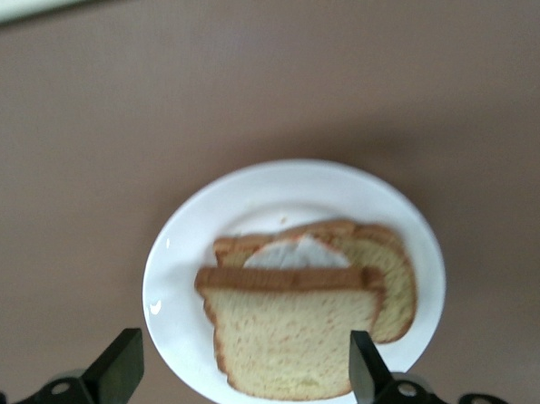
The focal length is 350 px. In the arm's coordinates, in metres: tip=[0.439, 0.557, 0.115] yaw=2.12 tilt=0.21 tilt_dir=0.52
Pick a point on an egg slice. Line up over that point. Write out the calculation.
Egg slice: pixel (298, 254)
Spot straight below the gripper: (256, 252)
Gap right in the picture ≈ 0.029 m
Gap up in the picture ≈ -0.002 m
Picture right, in the arm's axes = (cos(yaw), sin(yaw)) = (cos(2.12), sin(2.12)) = (-0.522, 0.853)
Picture up, in the arm's axes = (-sin(yaw), cos(yaw)) = (-0.853, -0.522)
Move = gap right × picture right + gap up × picture up = 0.029 × (-0.522, 0.853) + (-0.002) × (-0.853, -0.522) = (-0.013, 0.026) m
New position = tip + move = (0.439, 0.557) + (-0.013, 0.026) = (0.426, 0.583) m
Distance to move = √((-0.013)² + 0.026²) = 0.029 m
Lined up before moving (within 0.02 m)? 0.029 ≥ 0.02, so no
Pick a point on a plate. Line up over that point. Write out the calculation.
Plate: pixel (175, 293)
Spot straight below the gripper: (256, 252)
Gap right in the picture ≈ -0.063 m
Gap up in the picture ≈ -0.034 m
Picture right, in the arm's axes = (cos(yaw), sin(yaw)) = (cos(2.12), sin(2.12)) = (-0.522, 0.853)
Picture up, in the arm's axes = (-sin(yaw), cos(yaw)) = (-0.853, -0.522)
Move = gap right × picture right + gap up × picture up = -0.063 × (-0.522, 0.853) + (-0.034) × (-0.853, -0.522) = (0.062, -0.036) m
New position = tip + move = (0.439, 0.557) + (0.062, -0.036) = (0.501, 0.521) m
Distance to move = √(0.062² + (-0.036)²) = 0.072 m
Lined up before moving (within 0.02 m)? 0.072 ≥ 0.02, so no
